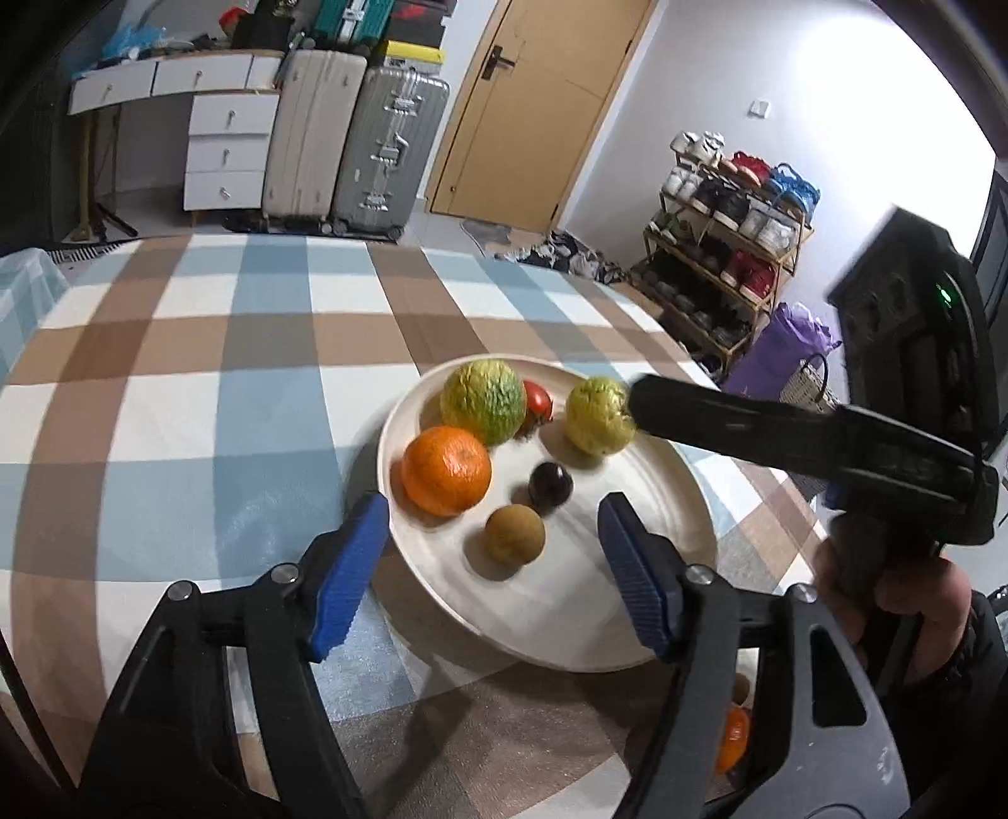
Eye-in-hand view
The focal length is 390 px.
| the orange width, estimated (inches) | 1.6 |
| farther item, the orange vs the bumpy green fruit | bumpy green fruit |
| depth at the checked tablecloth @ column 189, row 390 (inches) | 6.8 |
